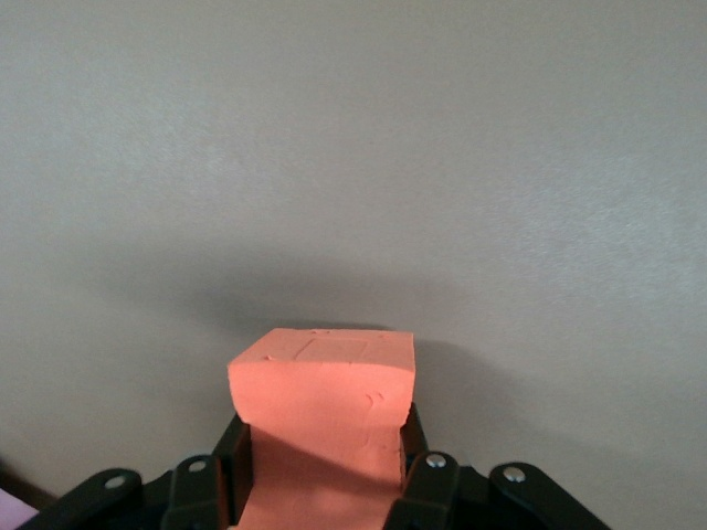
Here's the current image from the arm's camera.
Is the spot at <686, 447> or is the spot at <109, 330> the farther one from the camera? Use a full sentence.
Answer:
Of the spot at <686, 447> and the spot at <109, 330>, the one with the larger depth is the spot at <109, 330>.
Let me know the depth of the spot at <94, 375>. I need it in millimetres. Use a full sentence.
Answer:
In camera coordinates, the spot at <94, 375> has a depth of 249 millimeters.
How far into the scene is the spot at <133, 373>, counting from the camera (millimetres)? Use a full sentence.
Answer:
The z-distance from the camera to the spot at <133, 373> is 244 millimeters.
